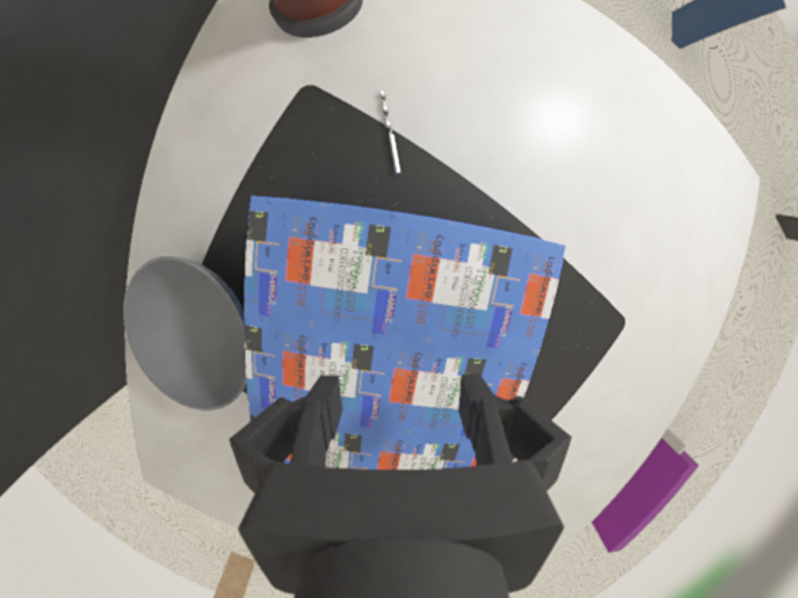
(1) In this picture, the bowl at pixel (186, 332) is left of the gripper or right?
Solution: left
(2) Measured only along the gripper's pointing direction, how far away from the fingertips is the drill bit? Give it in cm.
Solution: 11.4
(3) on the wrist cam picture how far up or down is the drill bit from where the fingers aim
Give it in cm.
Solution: 16.6 up
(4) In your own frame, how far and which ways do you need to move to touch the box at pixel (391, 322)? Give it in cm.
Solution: 0.5 left, 3.0 up, 3.7 forward
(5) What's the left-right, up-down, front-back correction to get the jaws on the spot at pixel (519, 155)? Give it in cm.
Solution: 10.8 right, 15.7 up, 12.3 forward
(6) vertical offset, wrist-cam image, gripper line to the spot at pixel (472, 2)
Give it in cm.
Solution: 32.3 up
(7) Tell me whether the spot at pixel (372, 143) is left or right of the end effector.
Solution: left
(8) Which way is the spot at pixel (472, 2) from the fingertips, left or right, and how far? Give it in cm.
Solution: 7.2 right
